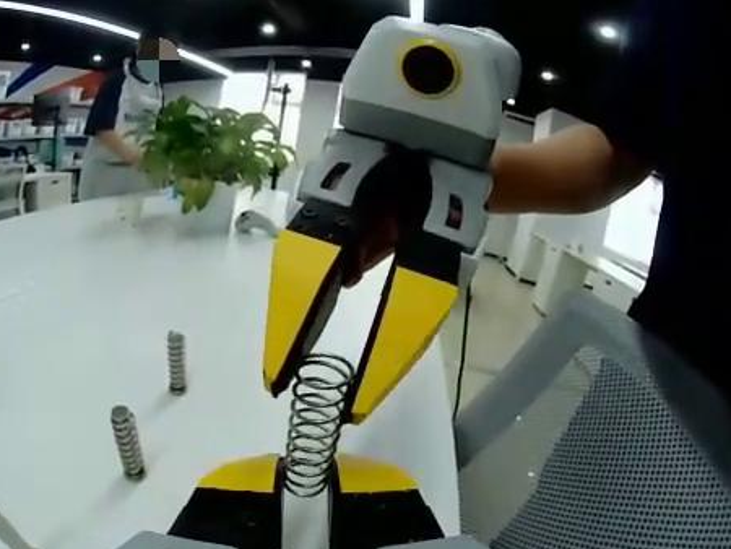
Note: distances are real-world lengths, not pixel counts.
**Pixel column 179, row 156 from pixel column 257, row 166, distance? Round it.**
19 cm.

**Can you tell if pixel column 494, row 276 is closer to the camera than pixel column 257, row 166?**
Nope.

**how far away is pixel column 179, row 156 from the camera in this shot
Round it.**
65 cm.

